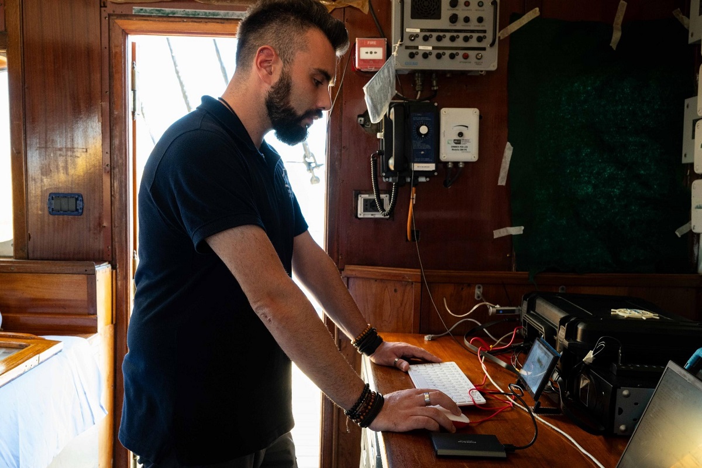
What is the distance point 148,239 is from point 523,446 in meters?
1.00

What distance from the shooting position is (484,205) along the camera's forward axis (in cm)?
239

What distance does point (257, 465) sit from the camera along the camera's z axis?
53.0 inches

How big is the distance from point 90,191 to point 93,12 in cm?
82

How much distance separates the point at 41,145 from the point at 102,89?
0.39 m

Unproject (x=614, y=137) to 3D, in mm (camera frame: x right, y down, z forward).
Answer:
(1210, -443, 2342)

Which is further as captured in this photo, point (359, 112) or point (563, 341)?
point (359, 112)

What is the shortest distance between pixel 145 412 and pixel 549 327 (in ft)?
4.05

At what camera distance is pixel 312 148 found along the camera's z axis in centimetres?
468

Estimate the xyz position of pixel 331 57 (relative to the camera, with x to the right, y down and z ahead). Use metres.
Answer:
(-0.06, -0.51, 1.47)

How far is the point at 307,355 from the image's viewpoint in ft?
3.68

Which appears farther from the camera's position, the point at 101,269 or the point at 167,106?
the point at 167,106

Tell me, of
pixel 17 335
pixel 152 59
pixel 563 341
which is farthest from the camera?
pixel 152 59

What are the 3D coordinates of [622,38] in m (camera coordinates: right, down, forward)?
(1.23, -0.89, 2.32)

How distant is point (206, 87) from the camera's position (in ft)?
15.7

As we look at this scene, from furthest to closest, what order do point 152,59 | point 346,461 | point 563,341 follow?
point 152,59 > point 346,461 > point 563,341

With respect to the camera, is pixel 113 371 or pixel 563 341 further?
pixel 113 371

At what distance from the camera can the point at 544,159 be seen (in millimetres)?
2350

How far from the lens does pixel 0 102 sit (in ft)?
8.21

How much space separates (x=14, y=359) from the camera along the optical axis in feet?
5.82

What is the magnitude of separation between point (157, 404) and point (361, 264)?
52.3 inches

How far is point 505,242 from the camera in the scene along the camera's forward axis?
239 centimetres

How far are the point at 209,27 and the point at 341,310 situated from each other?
1520 mm
